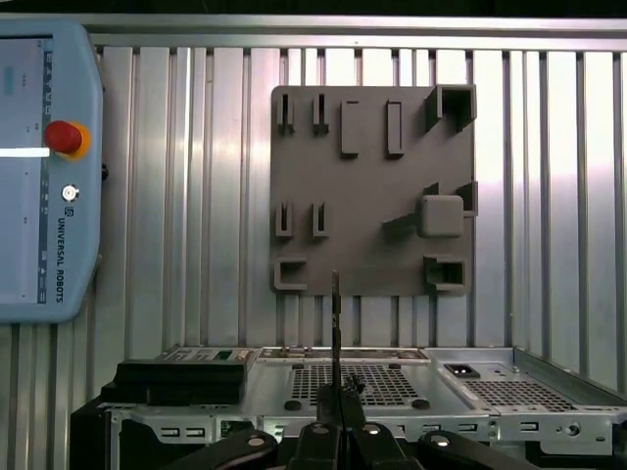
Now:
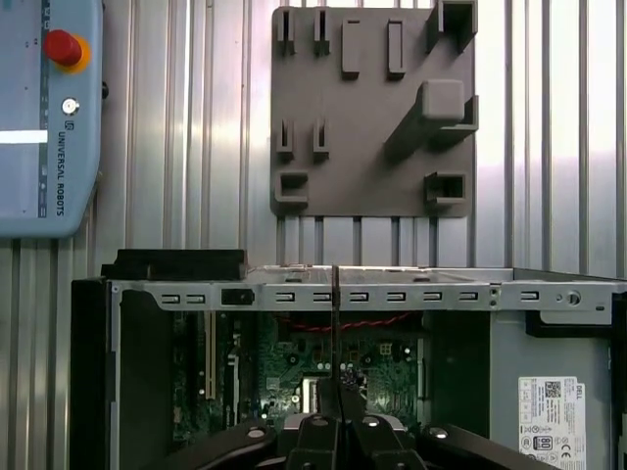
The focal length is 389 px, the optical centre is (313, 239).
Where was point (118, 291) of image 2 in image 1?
[117, 421]
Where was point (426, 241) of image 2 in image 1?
[426, 317]
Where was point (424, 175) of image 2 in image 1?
[424, 255]
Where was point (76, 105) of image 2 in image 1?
[76, 191]
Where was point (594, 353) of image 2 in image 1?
out of view
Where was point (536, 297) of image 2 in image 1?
[535, 427]
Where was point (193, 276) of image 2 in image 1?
[193, 401]
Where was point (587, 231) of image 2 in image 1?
[587, 309]
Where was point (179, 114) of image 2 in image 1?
[179, 191]
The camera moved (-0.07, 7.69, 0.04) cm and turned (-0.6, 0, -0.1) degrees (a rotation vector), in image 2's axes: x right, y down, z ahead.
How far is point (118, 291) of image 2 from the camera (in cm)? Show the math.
In image 1: (117, 421)
Lens distortion: small
Without the rotation = (117, 421) rotated by (0.6, 0, 0.1) degrees = (118, 416)
Shift in y = 416 - 291 = 125 px
Pixels from centre = 416 - 239 = 177 px
Depth = (focal length * move down - pixels from centre * move ahead) / shift = (389 * 7.69 - 177 * 0.04) / 125 = (2991.41 - 7.08) / 125 = 2984.33 / 125 = 23.9 cm
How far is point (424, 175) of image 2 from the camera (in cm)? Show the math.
In image 1: (424, 255)
Lens distortion: small
Without the rotation = (424, 255) rotated by (0.6, 0, 0.1) degrees = (424, 251)
Shift in y = 251 - 175 = 76 px
Pixels from centre = 251 - 239 = 12 px
Depth = (focal length * move down - pixels from centre * move ahead) / shift = (389 * 7.69 - 12 * 0.04) / 76 = (2991.41 - 0.48) / 76 = 2990.93 / 76 = 39.4 cm
